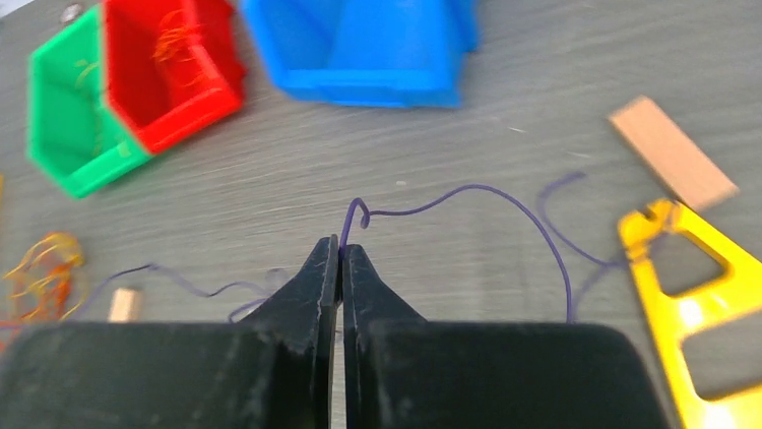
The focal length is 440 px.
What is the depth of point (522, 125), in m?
0.323
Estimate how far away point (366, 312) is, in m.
0.084
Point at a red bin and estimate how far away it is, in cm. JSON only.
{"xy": [174, 66], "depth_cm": 50.7}
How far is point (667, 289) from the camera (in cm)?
26.0
